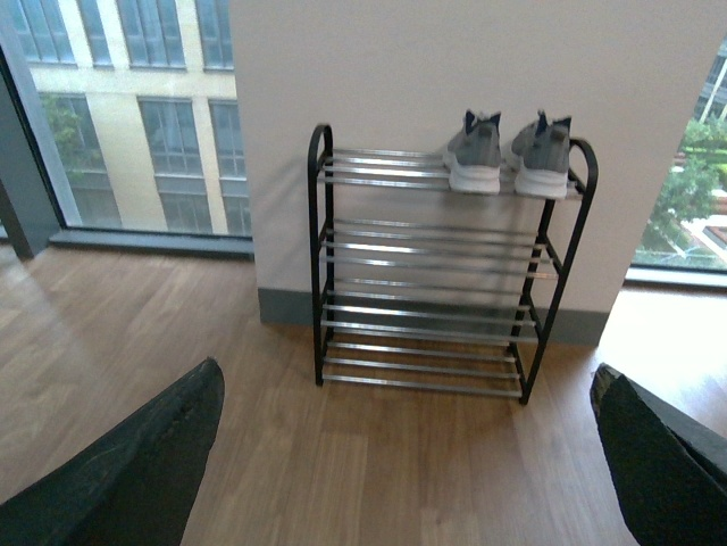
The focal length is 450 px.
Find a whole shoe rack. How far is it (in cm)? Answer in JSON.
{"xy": [387, 329], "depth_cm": 112.9}
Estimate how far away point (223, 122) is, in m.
1.39
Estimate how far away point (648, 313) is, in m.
1.28
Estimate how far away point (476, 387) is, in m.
1.03
